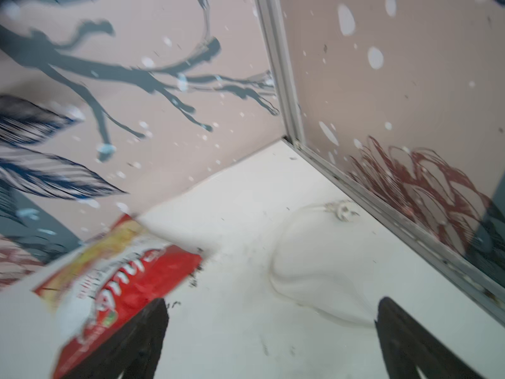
Prompt: So is the crisp bag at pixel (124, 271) left of the fingers, or right of them?
Response: left

Prompt: How much farther forward along the gripper's pointing direction is the crisp bag than the fingertips? (in millimeters) Roughly is fine.
Response: 159 mm

